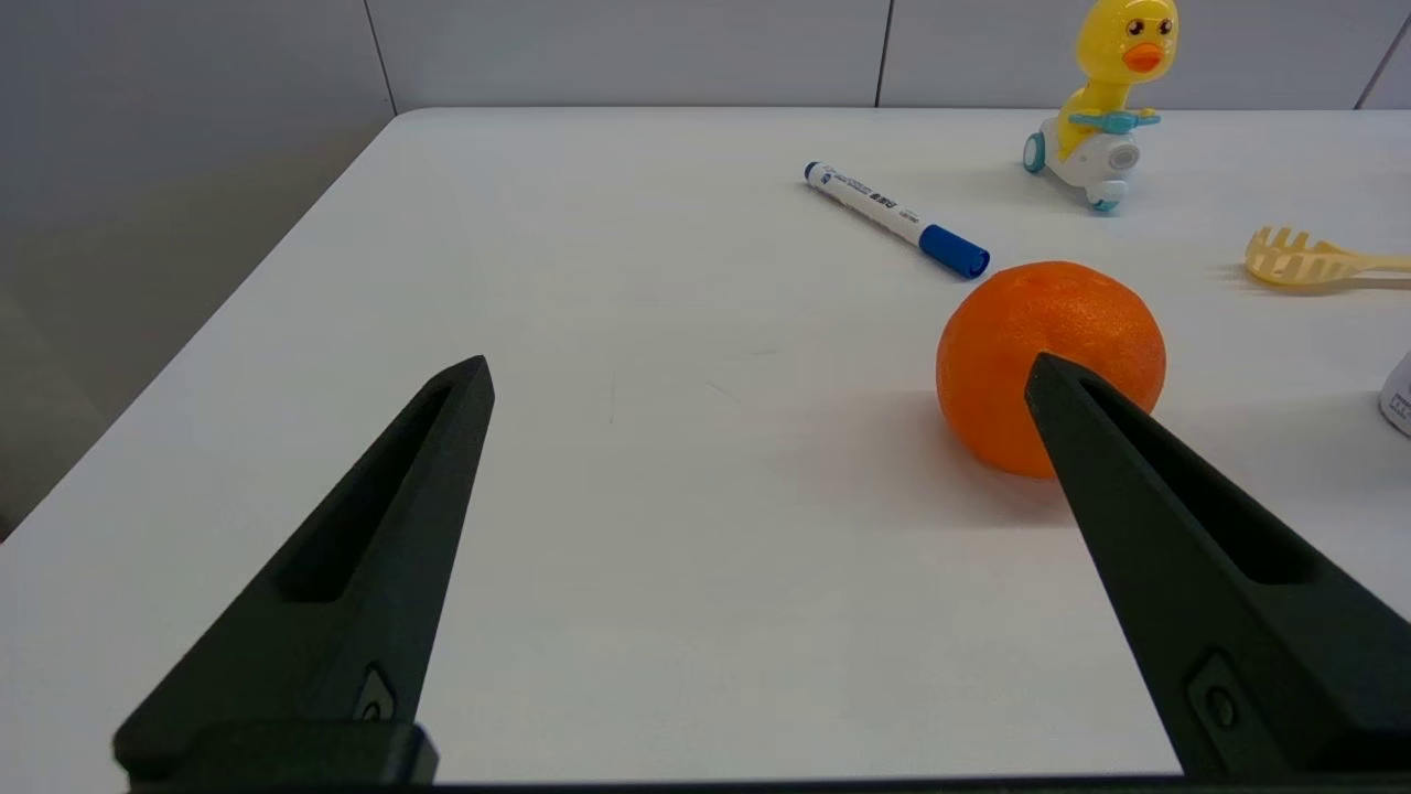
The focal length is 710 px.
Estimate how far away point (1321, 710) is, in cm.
6.3
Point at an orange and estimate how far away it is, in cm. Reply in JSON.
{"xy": [1051, 307], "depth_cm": 23.6}
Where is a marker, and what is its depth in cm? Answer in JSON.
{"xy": [943, 246], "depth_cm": 38.8}
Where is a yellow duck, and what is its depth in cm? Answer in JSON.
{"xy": [1129, 34], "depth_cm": 40.2}
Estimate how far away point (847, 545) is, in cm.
25.0
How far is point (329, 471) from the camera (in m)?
0.278
